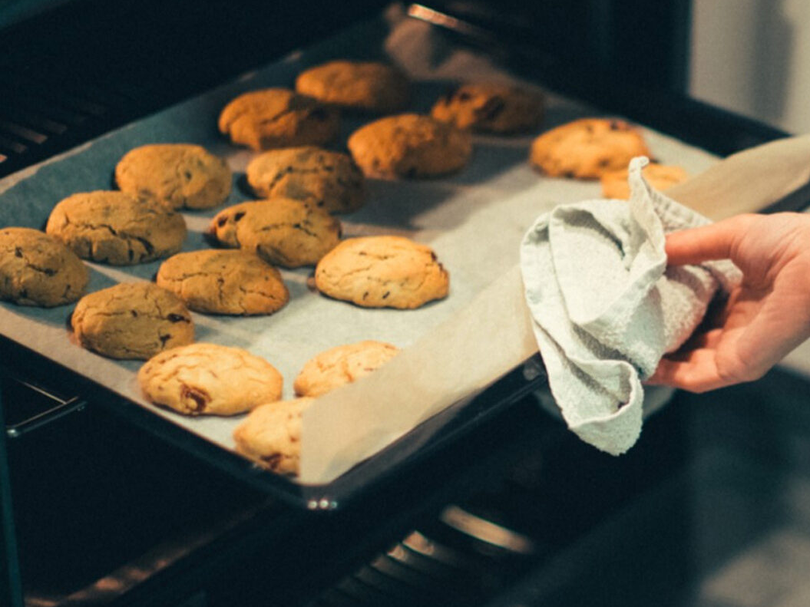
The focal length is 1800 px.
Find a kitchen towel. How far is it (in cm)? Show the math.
Pixel: (613, 303)
Opposite edges: (590, 441), (635, 159)
Size in the image = sqrt((635 - 590)^2 + (441 - 159)^2) = 286 px
True size: about 16.3 cm
Depth = focal length * true size / size in the image = 1800 * 16.3 / 286 = 102.6 cm
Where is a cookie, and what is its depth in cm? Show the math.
Pixel: (209, 380)
Opposite edges: (137, 377), (281, 383)
Size in the image = sqrt((281 - 137)^2 + (383 - 377)^2) = 144 px
True size: about 8.4 cm
Depth = focal length * true size / size in the image = 1800 * 8.4 / 144 = 105.0 cm
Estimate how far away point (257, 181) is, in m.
1.300
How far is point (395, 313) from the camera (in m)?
1.178
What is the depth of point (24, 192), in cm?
121.5
